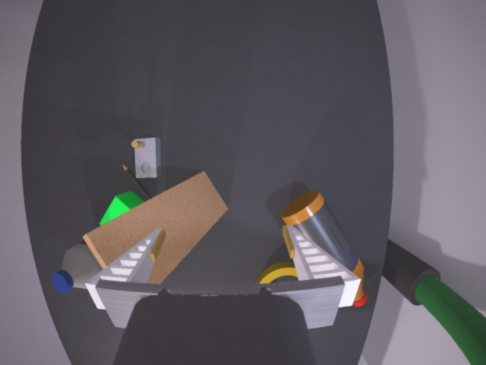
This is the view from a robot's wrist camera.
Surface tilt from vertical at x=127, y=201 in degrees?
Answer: 1
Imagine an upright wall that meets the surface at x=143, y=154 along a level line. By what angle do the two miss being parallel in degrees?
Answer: 90
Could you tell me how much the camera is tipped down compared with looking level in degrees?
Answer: 84
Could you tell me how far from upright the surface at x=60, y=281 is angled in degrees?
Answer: 89
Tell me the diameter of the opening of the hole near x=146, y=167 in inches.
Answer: 0.6
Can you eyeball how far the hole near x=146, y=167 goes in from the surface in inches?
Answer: 0.2
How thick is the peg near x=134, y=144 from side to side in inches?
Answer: 0.4
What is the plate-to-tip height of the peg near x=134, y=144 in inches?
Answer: 1.2
